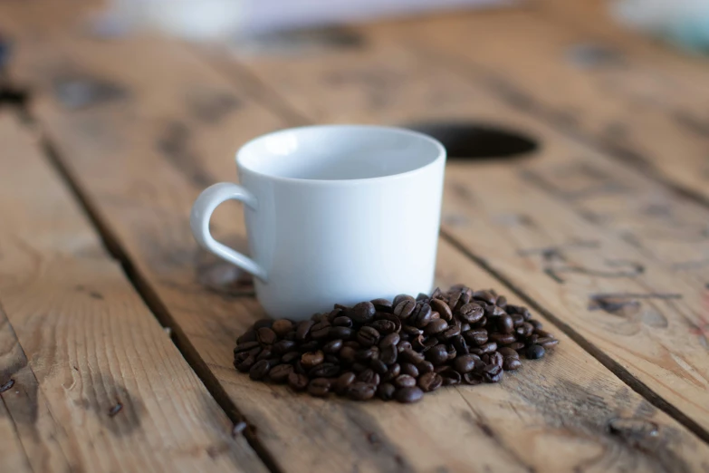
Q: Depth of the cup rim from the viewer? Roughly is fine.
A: 45 cm
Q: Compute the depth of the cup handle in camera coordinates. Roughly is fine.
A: 46 cm
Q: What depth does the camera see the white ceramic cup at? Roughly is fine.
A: 45 cm
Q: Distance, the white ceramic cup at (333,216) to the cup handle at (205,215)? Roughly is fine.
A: 5 cm
